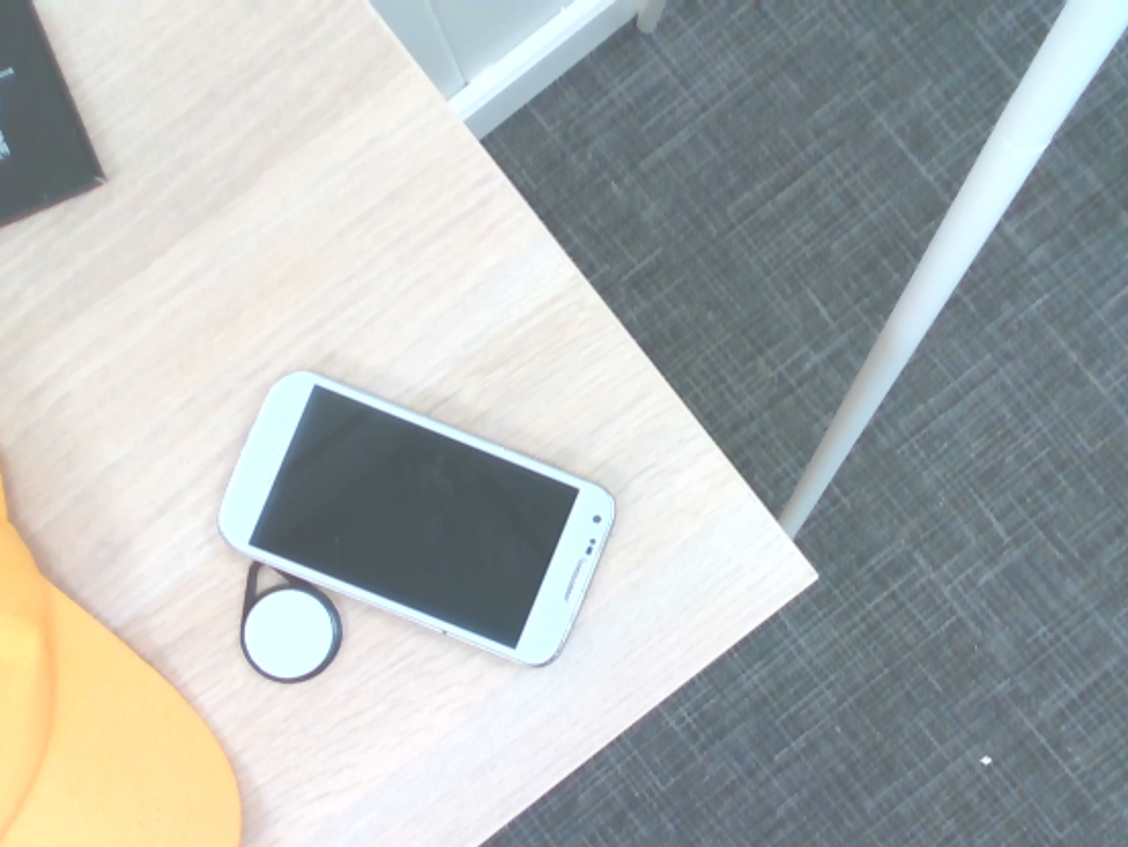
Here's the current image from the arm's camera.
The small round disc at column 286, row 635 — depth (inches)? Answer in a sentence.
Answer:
The range from the camera to the small round disc at column 286, row 635 is 16.8 inches.
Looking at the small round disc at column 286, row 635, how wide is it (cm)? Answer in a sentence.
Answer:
The true width of the small round disc at column 286, row 635 is 3.5 centimetres.
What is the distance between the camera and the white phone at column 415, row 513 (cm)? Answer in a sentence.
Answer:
The white phone at column 415, row 513 sits 42.2 centimetres from the camera.
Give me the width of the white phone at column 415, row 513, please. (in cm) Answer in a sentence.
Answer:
From the image, the width of the white phone at column 415, row 513 is estimated at 6.6 centimetres.
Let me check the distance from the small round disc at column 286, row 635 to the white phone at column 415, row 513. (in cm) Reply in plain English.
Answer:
Straight-line distance, the small round disc at column 286, row 635 to the white phone at column 415, row 513: 6.2 centimetres.
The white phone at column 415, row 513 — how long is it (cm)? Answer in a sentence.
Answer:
The longest measurement of the white phone at column 415, row 513 is around 12.7 centimetres.
